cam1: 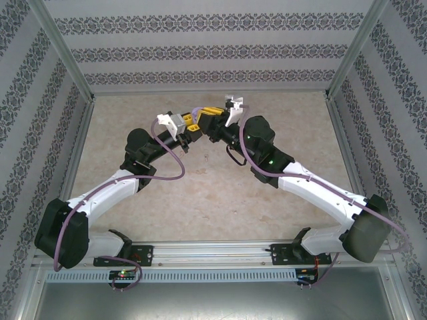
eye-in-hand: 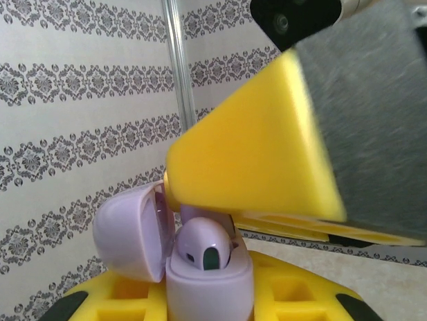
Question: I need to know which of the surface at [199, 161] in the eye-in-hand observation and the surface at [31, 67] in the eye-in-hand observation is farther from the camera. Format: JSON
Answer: {"result": "surface at [31, 67] in the eye-in-hand observation"}

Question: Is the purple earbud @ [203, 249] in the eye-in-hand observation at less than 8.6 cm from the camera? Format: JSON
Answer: {"result": true}

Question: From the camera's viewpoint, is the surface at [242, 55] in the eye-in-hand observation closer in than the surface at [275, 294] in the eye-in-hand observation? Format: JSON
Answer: {"result": false}

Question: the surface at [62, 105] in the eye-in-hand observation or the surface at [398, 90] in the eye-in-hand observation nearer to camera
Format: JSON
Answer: {"result": "surface at [398, 90] in the eye-in-hand observation"}

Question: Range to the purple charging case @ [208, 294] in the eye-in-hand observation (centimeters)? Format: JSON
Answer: {"result_cm": 5.4}

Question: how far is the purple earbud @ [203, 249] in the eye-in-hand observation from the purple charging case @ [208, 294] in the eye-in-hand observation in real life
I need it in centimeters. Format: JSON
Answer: {"result_cm": 0.9}

